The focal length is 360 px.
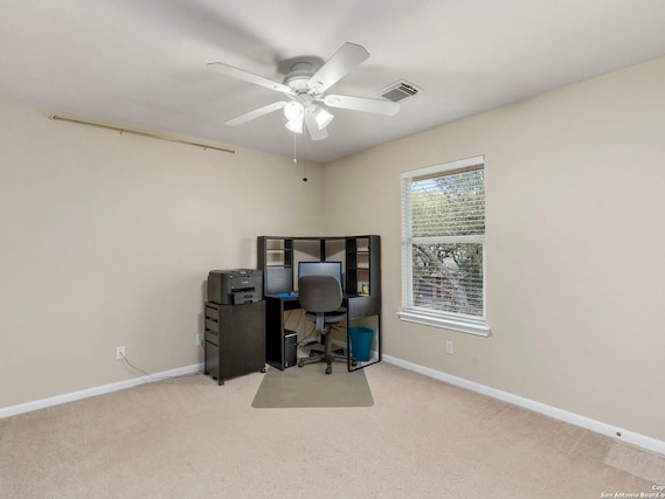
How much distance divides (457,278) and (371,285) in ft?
3.09

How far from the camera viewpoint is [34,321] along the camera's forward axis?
280 centimetres

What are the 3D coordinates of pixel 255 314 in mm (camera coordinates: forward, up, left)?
(3579, -655, 775)

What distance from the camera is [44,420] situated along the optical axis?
262cm

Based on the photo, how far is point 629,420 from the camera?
2.34m

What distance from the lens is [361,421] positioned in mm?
2625

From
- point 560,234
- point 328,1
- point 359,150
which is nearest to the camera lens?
point 328,1

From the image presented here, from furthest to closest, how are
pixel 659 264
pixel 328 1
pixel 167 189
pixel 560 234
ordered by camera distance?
1. pixel 167 189
2. pixel 560 234
3. pixel 659 264
4. pixel 328 1

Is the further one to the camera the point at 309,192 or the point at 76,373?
the point at 309,192

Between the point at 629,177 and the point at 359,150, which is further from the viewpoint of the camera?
the point at 359,150

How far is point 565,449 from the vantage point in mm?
2263

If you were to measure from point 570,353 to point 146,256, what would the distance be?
3634 millimetres

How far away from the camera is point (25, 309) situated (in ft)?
9.06

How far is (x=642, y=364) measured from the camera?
7.55 ft

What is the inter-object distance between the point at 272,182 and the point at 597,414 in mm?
3705

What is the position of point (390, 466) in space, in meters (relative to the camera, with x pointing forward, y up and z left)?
(2.09, -1.26, -0.34)

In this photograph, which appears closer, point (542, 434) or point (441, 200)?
point (542, 434)

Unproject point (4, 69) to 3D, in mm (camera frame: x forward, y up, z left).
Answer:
(2253, 1151, 2098)

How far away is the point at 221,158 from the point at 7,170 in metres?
1.79

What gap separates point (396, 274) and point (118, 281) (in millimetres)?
2719

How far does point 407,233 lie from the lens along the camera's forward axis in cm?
383

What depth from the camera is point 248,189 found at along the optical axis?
4118 mm

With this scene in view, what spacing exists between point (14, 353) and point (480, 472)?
11.1 feet
